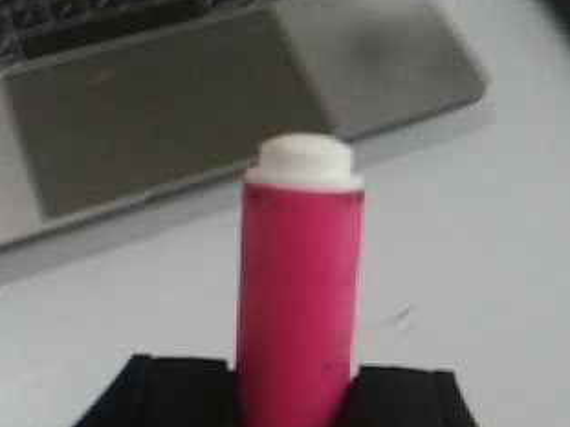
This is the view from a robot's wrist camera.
1. What's the camera's distance to the spot at pixel (497, 330)? Use cm. No need to be exact. Tell me briefly.
38 cm.
2. What's the camera's distance to the spot at pixel (409, 310)? Use cm. No need to be exact. Tell me briefly.
38 cm.
3. What's the camera's distance to the spot at pixel (492, 74)? Use cm. No need to be exact. Tell me briefly.
47 cm.
4. What's the camera's distance to the spot at pixel (193, 220)? Use cm. No need to be exact. Tell me briefly.
40 cm.
5. What's the camera's distance to the spot at pixel (253, 237)? Use cm. No need to be exact. Tell me briefly.
11 cm.
6. What's the camera's distance to the spot at pixel (186, 222)? Use cm. No need to be exact. Tell me briefly.
40 cm.
7. does the spot at pixel (548, 178) exceed 20 cm in distance from the camera
True or false?
true
